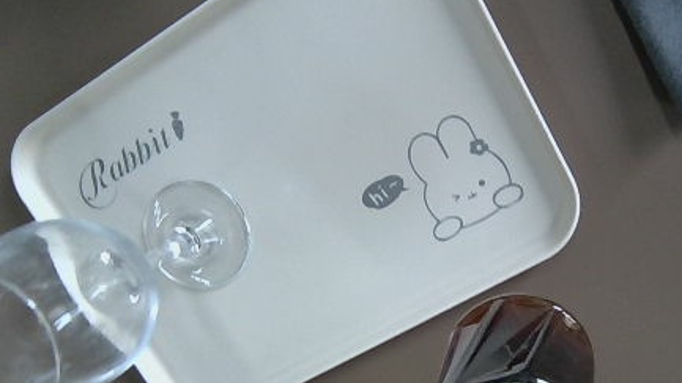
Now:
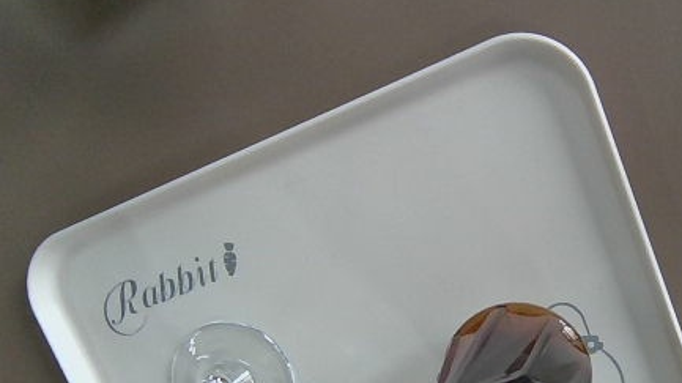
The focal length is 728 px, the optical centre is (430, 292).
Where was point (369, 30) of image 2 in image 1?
out of view
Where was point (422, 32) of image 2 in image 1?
out of view
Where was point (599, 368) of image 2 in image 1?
[487, 166]
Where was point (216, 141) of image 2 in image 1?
[150, 25]
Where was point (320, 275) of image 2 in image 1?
[252, 126]
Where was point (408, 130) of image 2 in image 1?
out of view
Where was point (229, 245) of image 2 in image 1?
[175, 113]
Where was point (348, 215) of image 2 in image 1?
[267, 70]
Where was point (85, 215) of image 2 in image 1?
[51, 108]
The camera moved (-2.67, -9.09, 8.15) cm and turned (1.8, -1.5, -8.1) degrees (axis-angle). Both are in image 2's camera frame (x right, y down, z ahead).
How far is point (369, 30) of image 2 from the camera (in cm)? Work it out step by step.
Same point in image 1: out of view, so can't triangulate
Estimated depth: about 33.1 cm
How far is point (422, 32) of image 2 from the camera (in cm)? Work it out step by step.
Same point in image 1: out of view, so can't triangulate
Estimated depth: about 32.7 cm
